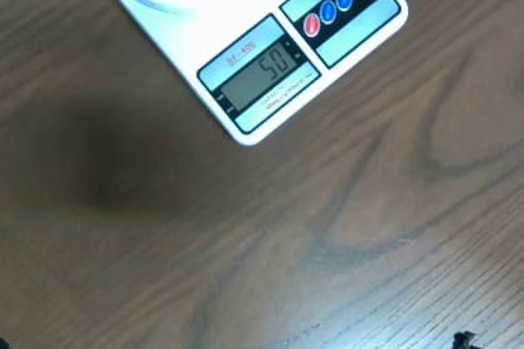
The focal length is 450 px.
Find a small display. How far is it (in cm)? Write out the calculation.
Position in the image: (273, 65)
Edge pixels: (229, 100), (289, 52)
Apparent span = sqrt((289 - 229)^2 + (100 - 52)^2) = 77 px
True span: about 5.2 cm
Depth = focal length * true span / apparent span = 450 * 5.2 / 77 = 30.4 cm
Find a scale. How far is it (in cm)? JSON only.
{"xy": [264, 28], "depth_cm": 30.4}
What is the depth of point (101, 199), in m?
0.32
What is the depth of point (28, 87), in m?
0.33
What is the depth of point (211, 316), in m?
0.31
